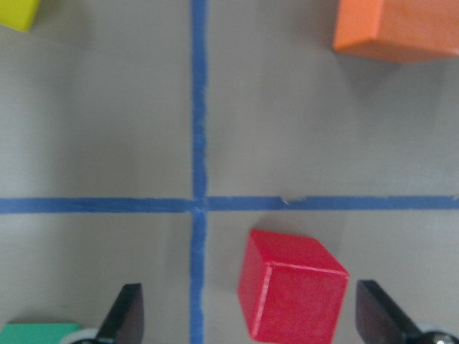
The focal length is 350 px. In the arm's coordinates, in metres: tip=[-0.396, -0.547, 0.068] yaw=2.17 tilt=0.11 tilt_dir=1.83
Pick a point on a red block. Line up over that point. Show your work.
Red block: at (294, 283)
Spot straight below the gripper: (226, 234)
Offset right in the picture ≈ 0.032 m
Offset up in the picture ≈ -0.013 m
Picture right, in the arm's axes = (cos(yaw), sin(yaw)) = (cos(2.17), sin(2.17)) = (-0.564, 0.826)
Picture up, in the arm's axes = (-sin(yaw), cos(yaw)) = (-0.826, -0.564)
Move = offset right * picture right + offset up * picture up = 0.032 * (-0.564, 0.826) + (-0.013) * (-0.826, -0.564) = (-0.007, 0.034) m
New position = tip + move = (-0.396, -0.547) + (-0.007, 0.034) = (-0.403, -0.513) m
Length of the move = sqrt((-0.007)^2 + 0.034^2) = 0.035 m
Already lined up (within 0.02 m)? 0.035 >= 0.02, so no
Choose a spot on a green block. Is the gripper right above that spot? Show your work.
Green block: at (13, 333)
Spot straight below the gripper: (226, 234)
Offset right in the picture ≈ -0.137 m
Offset up in the picture ≈ -0.054 m
Picture right, in the arm's axes = (cos(yaw), sin(yaw)) = (cos(2.17), sin(2.17)) = (-0.564, 0.826)
Picture up, in the arm's axes = (-sin(yaw), cos(yaw)) = (-0.826, -0.564)
Move = offset right * picture right + offset up * picture up = -0.137 * (-0.564, 0.826) + (-0.054) * (-0.826, -0.564) = (0.122, -0.083) m
New position = tip + move = (-0.396, -0.547) + (0.122, -0.083) = (-0.274, -0.630) m
Length of the move = sqrt(0.122^2 + (-0.083)^2) = 0.148 m
Lined up (within 0.02 m)? 0.148 >= 0.02, so no
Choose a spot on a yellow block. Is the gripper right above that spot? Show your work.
Yellow block: at (10, 4)
Spot straight below the gripper: (226, 234)
Offset right in the picture ≈ -0.106 m
Offset up in the picture ≈ 0.135 m
Picture right, in the arm's axes = (cos(yaw), sin(yaw)) = (cos(2.17), sin(2.17)) = (-0.564, 0.826)
Picture up, in the arm's axes = (-sin(yaw), cos(yaw)) = (-0.826, -0.564)
Move = offset right * picture right + offset up * picture up = -0.106 * (-0.564, 0.826) + 0.135 * (-0.826, -0.564) = (-0.052, -0.164) m
New position = tip + move = (-0.396, -0.547) + (-0.052, -0.164) = (-0.448, -0.711) m
Length of the move = sqrt((-0.052)^2 + (-0.164)^2) = 0.172 m
Lined up (within 0.02 m)? 0.172 >= 0.02, so no
